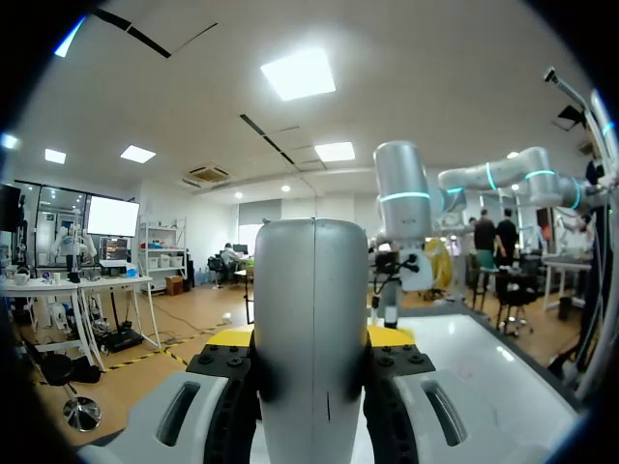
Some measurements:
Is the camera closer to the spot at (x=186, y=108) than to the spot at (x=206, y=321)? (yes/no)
yes
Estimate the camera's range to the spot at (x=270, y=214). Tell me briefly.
Roughly 5.50 meters from the viewpoint.
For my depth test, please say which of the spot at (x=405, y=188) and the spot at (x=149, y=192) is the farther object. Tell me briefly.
The spot at (x=149, y=192) is the farther one.
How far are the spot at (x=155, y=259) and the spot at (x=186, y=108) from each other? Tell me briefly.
Looks like 3.18 meters.
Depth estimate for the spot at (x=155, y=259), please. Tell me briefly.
3.36 meters, roughly.
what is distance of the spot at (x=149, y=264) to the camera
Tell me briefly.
Around 3.22 meters.
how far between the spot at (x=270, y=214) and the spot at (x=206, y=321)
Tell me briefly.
Roughly 3.62 meters.
